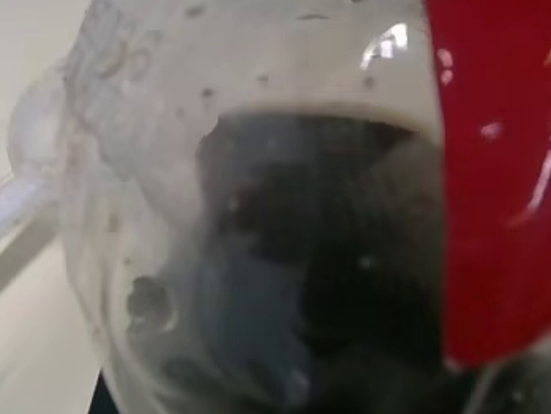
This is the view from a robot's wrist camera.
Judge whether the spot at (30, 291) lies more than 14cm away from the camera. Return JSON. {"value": true}
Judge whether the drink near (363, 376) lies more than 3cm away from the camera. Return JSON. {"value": true}
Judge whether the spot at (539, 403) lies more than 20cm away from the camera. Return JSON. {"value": false}
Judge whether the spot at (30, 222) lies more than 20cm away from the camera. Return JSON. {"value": true}
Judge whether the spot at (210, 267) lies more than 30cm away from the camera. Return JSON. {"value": false}
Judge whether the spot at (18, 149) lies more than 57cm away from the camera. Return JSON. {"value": false}
